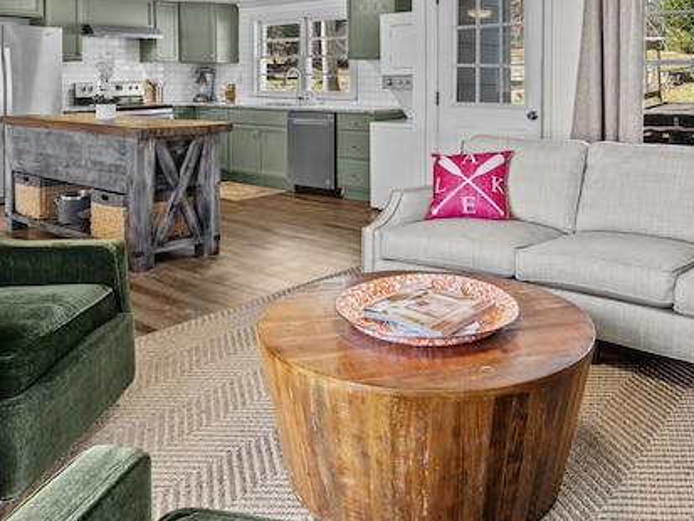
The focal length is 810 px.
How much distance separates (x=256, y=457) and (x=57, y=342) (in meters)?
0.69

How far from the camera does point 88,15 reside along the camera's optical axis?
28.6ft

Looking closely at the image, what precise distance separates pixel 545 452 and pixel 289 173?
267 inches

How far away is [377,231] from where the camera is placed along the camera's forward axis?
4101mm

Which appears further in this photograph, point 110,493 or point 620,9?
point 620,9

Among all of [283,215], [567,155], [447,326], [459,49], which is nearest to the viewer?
[447,326]

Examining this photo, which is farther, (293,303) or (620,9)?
(620,9)

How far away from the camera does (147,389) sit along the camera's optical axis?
3.15 meters

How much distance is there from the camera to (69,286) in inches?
109

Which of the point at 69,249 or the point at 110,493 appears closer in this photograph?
the point at 110,493

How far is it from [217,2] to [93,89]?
69.3 inches

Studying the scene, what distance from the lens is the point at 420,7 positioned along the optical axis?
20.4 ft

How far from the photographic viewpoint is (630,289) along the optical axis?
3.19 m

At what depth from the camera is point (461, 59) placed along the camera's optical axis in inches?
239

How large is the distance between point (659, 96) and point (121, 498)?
4.86m

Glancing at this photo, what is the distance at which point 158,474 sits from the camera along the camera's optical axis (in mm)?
2467

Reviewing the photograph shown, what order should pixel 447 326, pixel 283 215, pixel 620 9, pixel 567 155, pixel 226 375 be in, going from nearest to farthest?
pixel 447 326
pixel 226 375
pixel 567 155
pixel 620 9
pixel 283 215

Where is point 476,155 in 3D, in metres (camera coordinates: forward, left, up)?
(4.30, -0.69, 0.56)

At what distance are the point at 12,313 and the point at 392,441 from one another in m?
1.22

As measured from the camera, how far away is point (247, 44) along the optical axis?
9786 mm

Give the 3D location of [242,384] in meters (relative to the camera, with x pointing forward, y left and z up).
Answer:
(3.18, 0.40, -0.47)

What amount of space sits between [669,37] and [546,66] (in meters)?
0.83

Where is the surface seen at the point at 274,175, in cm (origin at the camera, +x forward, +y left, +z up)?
(886, 78, 92)
